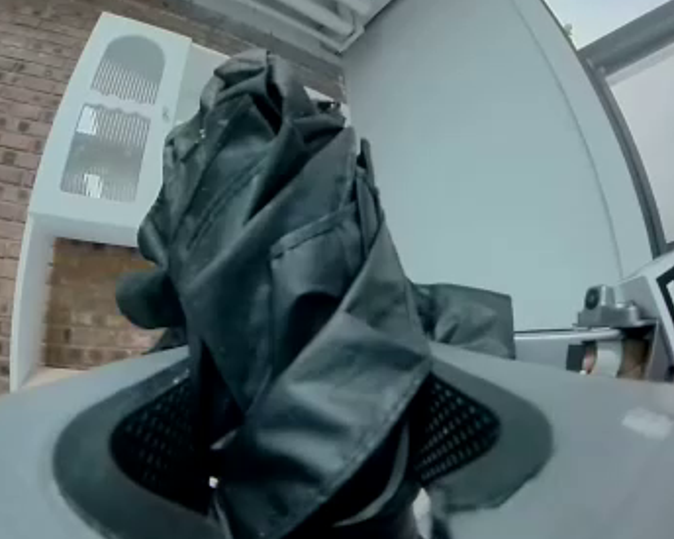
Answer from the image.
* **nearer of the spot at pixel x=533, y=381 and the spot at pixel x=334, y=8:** The spot at pixel x=533, y=381.
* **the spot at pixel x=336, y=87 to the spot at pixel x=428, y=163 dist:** 80 cm.
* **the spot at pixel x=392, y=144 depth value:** 136 cm.
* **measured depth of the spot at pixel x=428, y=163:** 123 cm.
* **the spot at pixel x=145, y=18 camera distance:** 82 cm.
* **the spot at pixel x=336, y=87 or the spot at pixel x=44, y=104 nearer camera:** The spot at pixel x=44, y=104.
